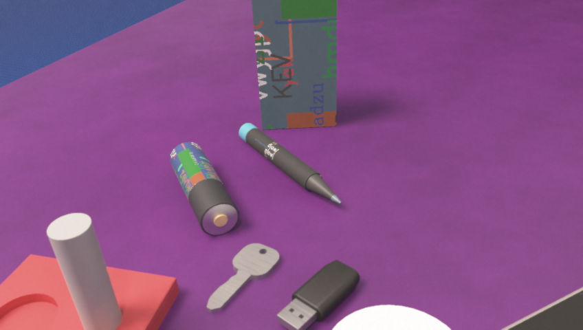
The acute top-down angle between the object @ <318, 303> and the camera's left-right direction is 48 degrees.
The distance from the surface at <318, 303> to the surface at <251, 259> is 4.7cm.
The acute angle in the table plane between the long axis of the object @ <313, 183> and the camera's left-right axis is 56 degrees.
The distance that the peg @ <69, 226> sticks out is 5.1cm.
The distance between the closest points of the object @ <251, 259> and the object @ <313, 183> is 4.7cm.
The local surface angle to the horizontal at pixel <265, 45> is 90 degrees.
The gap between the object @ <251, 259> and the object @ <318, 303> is 2.0cm.
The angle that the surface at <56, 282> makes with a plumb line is 90 degrees.
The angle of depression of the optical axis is 32 degrees.
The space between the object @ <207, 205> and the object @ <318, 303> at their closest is 5.6cm.
